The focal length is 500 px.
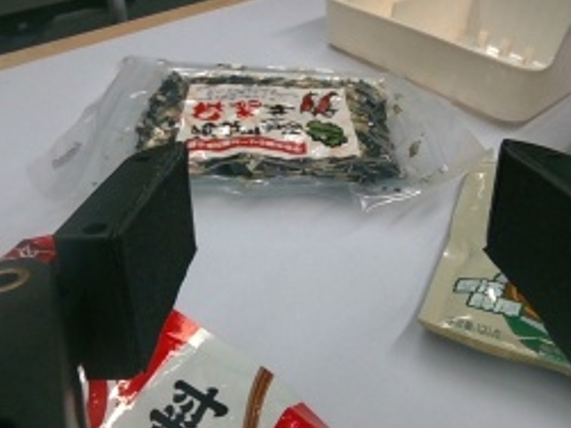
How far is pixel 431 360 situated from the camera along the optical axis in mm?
224

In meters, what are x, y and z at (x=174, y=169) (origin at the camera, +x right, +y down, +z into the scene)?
(-0.021, -0.009, 0.097)

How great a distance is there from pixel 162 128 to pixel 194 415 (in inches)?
7.80

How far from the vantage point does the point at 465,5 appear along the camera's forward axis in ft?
1.526

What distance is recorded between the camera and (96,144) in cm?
32.3

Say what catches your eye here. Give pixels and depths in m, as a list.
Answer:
- red pack [205, 413]: 0.196 m
- tray [478, 17]: 0.471 m

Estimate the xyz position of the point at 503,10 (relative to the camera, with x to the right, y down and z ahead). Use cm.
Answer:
(20.8, -19.4, 45.2)

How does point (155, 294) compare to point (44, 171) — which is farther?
point (44, 171)

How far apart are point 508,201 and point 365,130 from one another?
248 mm

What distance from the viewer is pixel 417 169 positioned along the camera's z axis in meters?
0.309

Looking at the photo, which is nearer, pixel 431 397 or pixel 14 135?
pixel 431 397

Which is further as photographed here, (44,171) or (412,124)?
(412,124)

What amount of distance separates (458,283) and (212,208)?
0.145 metres

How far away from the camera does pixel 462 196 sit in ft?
1.005

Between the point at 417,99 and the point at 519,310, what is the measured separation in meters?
0.196

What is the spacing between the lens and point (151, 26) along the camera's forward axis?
52.5 centimetres

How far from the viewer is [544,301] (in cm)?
9.0

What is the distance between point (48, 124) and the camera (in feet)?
1.183
